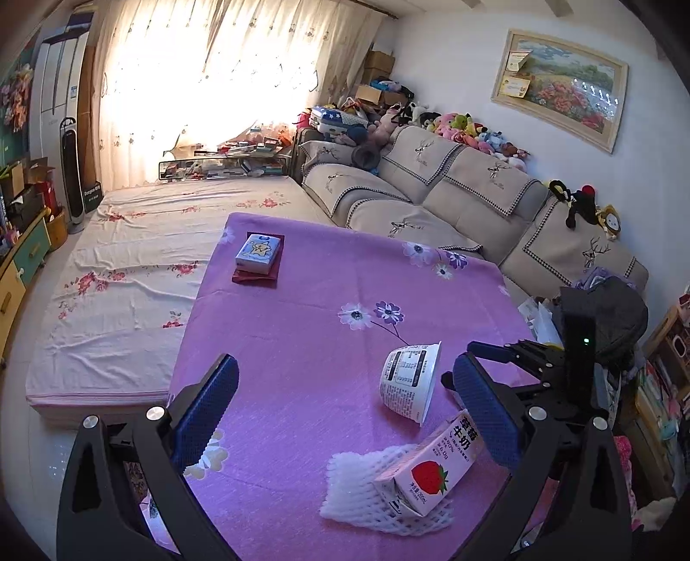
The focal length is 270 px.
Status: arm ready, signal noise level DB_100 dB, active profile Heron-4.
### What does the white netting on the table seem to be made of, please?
It seems to be made of soft plastic foam.

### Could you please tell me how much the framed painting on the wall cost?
Sorry, the photo can't show its price.

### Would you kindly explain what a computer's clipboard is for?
It temporarily holds copied or cut data so that it can be pasted elsewhere.

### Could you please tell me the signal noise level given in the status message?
It's DB_100 dB.

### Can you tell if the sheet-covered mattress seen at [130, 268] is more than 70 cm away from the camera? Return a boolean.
True

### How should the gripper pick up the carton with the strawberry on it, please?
Please grip it gently by its sides, so that it isn't crushed or made to leak.

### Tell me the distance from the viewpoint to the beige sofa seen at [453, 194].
157.2 cm

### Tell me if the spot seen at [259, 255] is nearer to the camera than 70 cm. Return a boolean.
True

